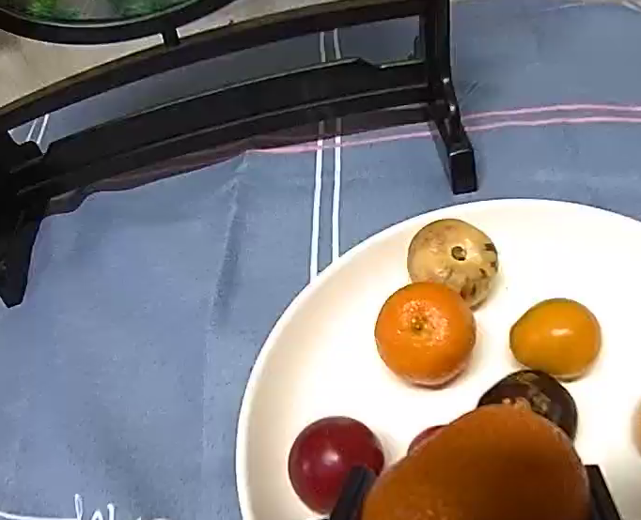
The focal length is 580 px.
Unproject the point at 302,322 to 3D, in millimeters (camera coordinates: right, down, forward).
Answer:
(-9, 29, 277)

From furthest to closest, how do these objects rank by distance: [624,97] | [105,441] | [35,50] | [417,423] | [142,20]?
[35,50]
[624,97]
[142,20]
[105,441]
[417,423]

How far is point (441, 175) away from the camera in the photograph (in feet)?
1.24

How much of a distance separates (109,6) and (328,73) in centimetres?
15.7

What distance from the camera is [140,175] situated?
17.36 inches

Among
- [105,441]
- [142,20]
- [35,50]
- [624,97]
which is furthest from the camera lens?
[35,50]

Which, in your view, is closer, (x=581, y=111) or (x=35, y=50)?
(x=581, y=111)

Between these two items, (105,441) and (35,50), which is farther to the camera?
(35,50)

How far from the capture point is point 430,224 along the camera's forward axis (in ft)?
0.94

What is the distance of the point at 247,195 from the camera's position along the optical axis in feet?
1.29

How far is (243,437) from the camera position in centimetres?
23.8

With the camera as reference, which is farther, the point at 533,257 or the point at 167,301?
the point at 167,301

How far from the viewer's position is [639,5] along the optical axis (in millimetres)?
463

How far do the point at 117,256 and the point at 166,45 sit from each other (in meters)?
0.14

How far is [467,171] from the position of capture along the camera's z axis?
0.36 metres

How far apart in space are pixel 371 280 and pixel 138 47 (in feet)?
2.98

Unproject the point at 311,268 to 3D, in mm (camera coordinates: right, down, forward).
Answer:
(-5, 5, 339)

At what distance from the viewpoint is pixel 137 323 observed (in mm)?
337

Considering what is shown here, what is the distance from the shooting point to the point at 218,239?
0.37 metres

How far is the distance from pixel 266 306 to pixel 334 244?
0.194 feet

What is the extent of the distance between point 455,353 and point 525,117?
8.81 inches

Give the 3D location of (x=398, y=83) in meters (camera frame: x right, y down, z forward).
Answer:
(0.049, -0.123, 0.384)
